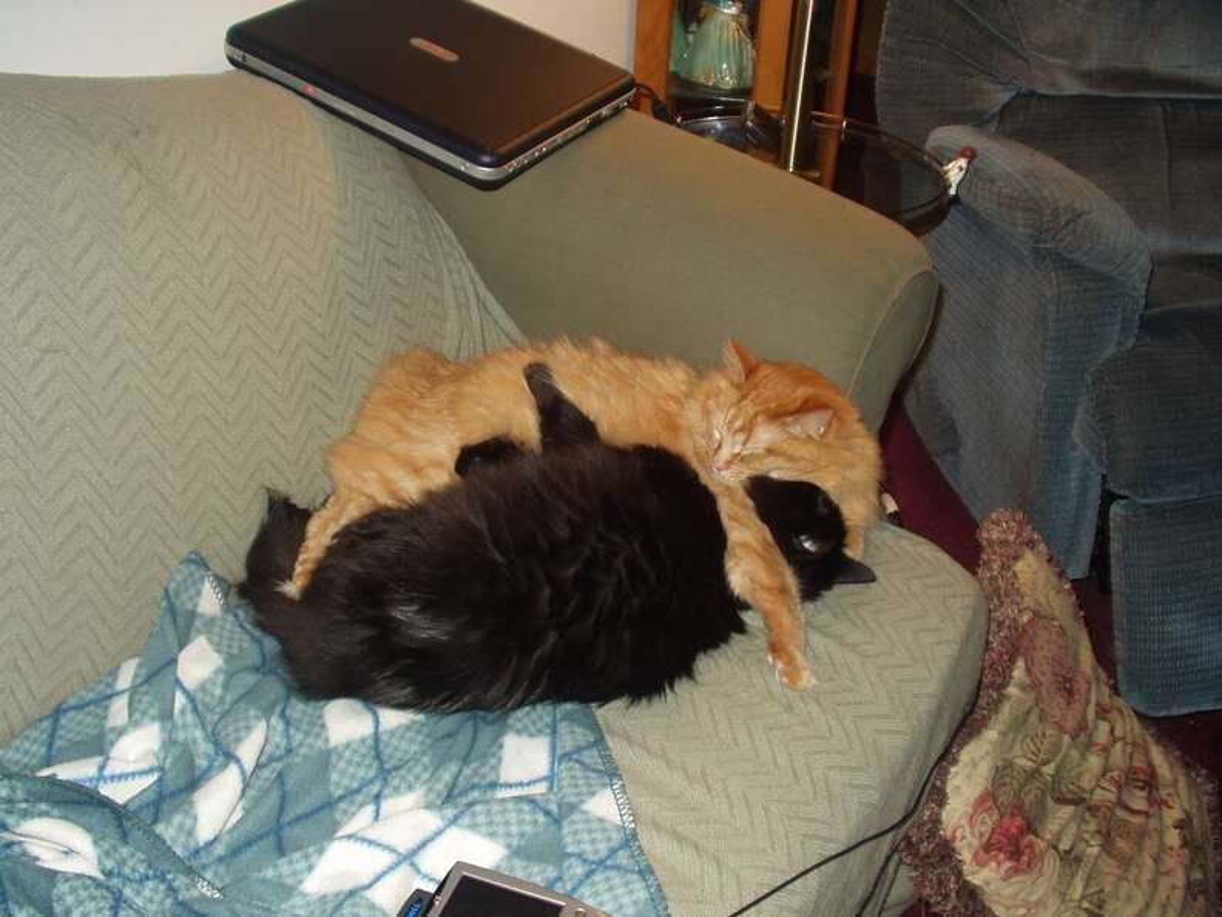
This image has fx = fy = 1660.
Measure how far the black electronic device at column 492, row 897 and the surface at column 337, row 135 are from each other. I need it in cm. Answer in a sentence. Measured point to point, the black electronic device at column 492, row 897 and the surface at column 337, row 135 are 65 centimetres apart.
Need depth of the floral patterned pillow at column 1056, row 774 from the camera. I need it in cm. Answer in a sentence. The picture puts the floral patterned pillow at column 1056, row 774 at a depth of 144 centimetres.
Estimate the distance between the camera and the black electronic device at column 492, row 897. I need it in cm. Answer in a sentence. The distance between the lens and the black electronic device at column 492, row 897 is 106 centimetres.
